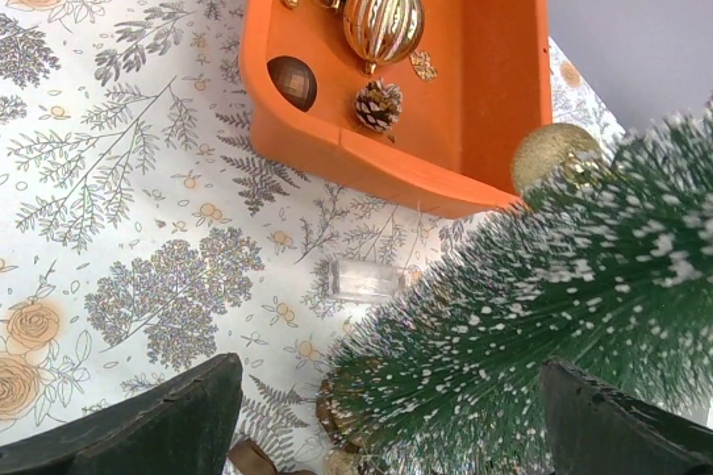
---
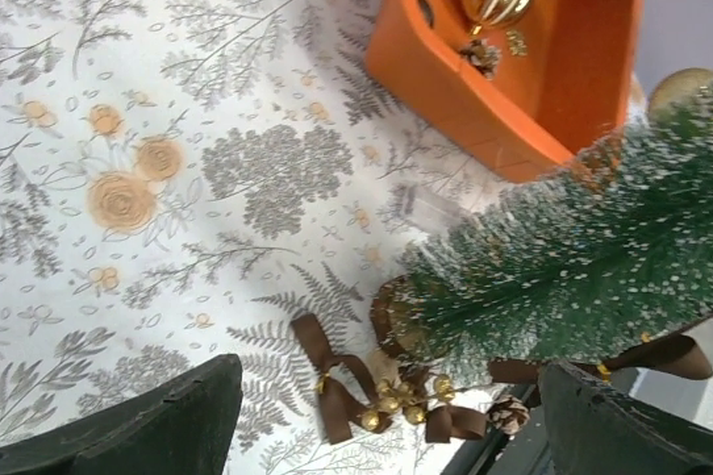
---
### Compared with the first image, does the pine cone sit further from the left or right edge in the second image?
left

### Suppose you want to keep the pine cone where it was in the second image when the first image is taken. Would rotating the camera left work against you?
no

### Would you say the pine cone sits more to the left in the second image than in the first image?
no

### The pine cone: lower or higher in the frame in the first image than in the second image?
higher

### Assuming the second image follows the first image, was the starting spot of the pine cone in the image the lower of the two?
no

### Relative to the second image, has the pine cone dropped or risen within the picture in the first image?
risen

